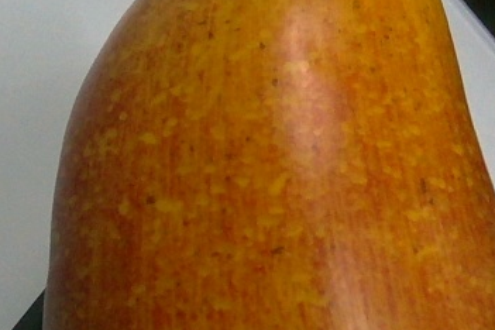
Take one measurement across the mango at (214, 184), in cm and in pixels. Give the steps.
Physical size ≈ 5.0 cm
Opposite edges: (57, 184), (490, 184)
Size in pixels = 490 - 57 = 433 px
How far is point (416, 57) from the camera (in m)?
0.065
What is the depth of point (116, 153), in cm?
6.1
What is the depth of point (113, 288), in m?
0.056
